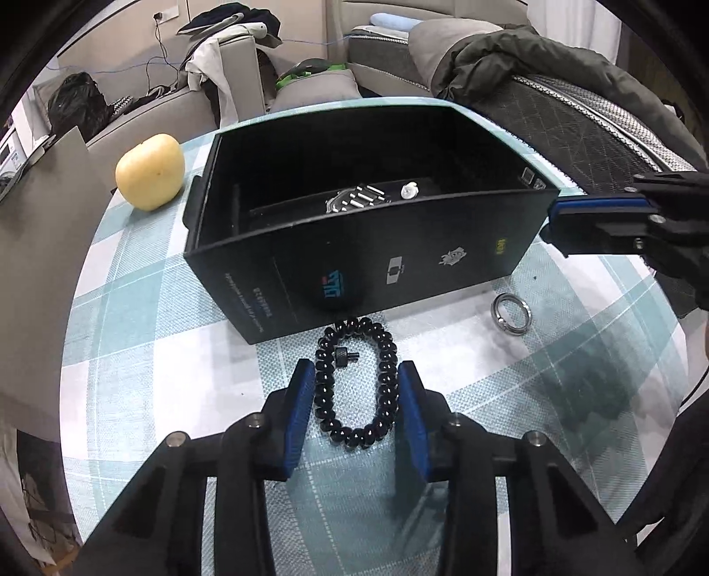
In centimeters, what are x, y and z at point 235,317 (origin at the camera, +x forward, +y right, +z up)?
(11.3, -5.3, -0.7)

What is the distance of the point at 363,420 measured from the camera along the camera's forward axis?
0.119 meters

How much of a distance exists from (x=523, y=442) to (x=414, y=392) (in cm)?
4.4

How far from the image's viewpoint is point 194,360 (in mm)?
133

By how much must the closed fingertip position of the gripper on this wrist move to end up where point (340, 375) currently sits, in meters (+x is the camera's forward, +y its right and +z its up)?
(0.000, -0.006, -0.001)

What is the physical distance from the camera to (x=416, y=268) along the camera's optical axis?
4.90 inches

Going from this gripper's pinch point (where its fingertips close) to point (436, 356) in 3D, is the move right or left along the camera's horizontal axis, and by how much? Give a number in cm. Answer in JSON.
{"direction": "right", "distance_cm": 4.3}

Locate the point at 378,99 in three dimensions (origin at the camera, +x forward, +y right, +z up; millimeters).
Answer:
(366, 41, 343)

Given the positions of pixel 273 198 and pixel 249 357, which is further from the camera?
pixel 273 198

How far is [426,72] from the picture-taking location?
0.588m

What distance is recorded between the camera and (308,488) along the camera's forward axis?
10.1cm

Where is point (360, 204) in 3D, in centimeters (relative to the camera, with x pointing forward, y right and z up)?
(16.7, 0.4, 6.2)

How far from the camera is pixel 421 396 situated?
9.1 cm

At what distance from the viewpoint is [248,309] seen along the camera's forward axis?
11.2 cm

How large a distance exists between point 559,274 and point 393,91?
1.206 meters

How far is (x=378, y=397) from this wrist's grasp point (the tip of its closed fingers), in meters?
0.017

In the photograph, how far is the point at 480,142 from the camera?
0.482ft

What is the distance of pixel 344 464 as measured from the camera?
0.352 ft

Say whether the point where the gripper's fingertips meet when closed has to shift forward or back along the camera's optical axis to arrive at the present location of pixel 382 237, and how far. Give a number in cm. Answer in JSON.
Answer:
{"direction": "back", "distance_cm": 3.0}

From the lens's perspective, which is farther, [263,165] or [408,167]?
[408,167]

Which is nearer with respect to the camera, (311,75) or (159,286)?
(159,286)

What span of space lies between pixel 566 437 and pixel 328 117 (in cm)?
24.6

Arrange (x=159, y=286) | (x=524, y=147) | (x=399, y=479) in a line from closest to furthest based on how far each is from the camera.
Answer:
(x=399, y=479) < (x=159, y=286) < (x=524, y=147)

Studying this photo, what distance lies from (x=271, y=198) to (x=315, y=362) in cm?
13.2

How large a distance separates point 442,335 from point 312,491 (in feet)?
0.337

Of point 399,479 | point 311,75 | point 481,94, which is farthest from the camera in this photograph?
point 311,75

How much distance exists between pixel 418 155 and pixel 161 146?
0.229 meters
